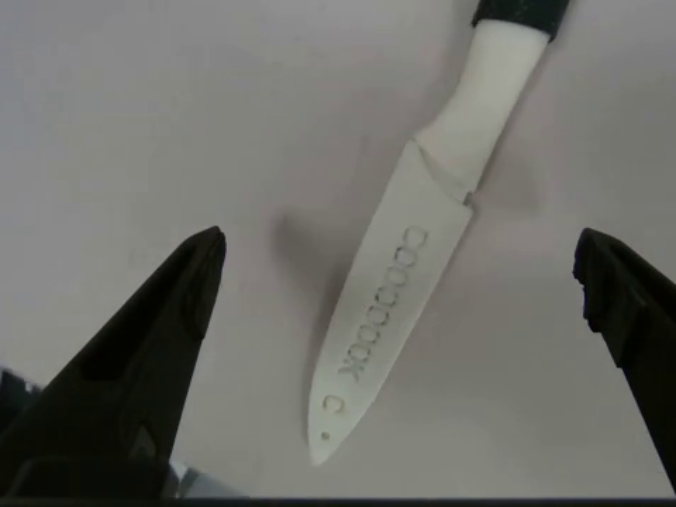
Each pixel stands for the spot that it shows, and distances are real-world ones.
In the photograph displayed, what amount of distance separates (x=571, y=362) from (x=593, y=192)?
0.182 ft

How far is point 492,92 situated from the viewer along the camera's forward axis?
123 mm

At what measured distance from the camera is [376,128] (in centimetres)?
13.4

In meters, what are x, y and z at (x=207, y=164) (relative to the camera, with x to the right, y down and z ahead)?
(-0.040, -0.027, 0.144)

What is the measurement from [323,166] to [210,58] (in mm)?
44

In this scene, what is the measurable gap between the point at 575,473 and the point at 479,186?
10.8cm

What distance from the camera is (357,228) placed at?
14.4cm

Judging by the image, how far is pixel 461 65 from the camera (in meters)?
0.127

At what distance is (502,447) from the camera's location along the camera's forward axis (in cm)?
15.8

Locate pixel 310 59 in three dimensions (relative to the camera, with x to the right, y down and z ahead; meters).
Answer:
(-0.008, -0.055, 0.131)

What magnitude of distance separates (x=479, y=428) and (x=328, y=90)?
123mm

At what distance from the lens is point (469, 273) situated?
5.59 inches

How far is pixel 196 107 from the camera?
0.140 metres

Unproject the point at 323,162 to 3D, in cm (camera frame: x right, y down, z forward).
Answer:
(-0.4, -2.7, 13.9)

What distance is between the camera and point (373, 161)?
13.7 centimetres

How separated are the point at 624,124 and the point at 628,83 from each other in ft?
0.037

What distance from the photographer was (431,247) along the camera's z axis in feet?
0.449

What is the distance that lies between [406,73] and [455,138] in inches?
0.91
